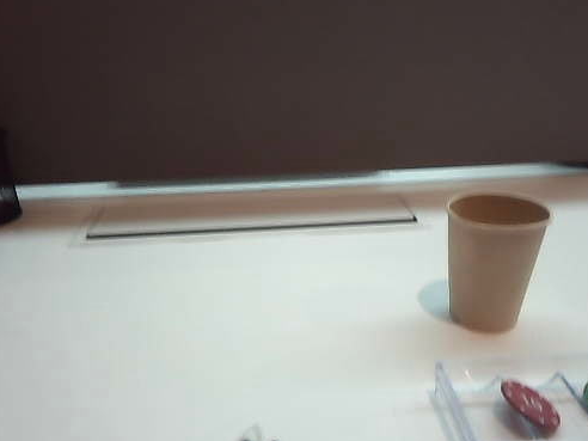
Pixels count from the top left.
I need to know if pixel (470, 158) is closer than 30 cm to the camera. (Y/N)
N.
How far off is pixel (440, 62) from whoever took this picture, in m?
0.666 m or so.
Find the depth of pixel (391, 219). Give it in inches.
Roughly 24.7 in.
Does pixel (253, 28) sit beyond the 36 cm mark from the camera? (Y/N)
Y.
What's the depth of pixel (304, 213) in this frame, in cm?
64.9 cm.
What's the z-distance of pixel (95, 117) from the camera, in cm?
Somewhere near 65.9 cm.
